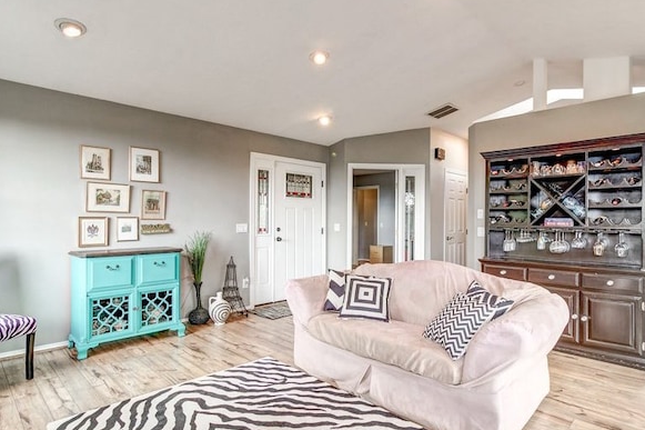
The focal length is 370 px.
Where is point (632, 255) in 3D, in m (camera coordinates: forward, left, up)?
(3.34, -2.88, -0.37)

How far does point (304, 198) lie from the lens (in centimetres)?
584

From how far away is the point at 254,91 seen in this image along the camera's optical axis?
3.94 metres

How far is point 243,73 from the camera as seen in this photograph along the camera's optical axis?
3536mm

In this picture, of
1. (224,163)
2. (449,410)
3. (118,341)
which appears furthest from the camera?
(224,163)

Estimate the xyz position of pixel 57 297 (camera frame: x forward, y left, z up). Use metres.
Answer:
(3.64, 2.54, -0.79)

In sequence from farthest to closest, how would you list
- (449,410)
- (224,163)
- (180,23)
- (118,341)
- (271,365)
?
(224,163) > (118,341) > (271,365) > (180,23) > (449,410)

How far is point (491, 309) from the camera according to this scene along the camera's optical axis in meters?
2.24

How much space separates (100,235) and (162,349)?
1343mm

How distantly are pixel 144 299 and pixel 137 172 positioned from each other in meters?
1.37

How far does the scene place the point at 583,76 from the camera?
3.84 metres

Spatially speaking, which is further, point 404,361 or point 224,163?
point 224,163

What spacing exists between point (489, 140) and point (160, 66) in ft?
11.8

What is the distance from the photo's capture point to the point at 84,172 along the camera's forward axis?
149 inches

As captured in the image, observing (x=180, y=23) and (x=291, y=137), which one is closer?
(x=180, y=23)

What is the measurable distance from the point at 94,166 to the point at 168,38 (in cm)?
173

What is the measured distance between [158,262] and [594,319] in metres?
4.20

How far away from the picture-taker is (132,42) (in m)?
2.88

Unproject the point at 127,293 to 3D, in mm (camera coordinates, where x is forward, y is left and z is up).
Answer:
(3662, 1890, -764)

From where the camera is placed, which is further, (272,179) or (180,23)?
(272,179)

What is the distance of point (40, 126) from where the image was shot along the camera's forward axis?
355 centimetres

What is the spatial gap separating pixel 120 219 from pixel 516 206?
429 centimetres

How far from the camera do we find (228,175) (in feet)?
16.1
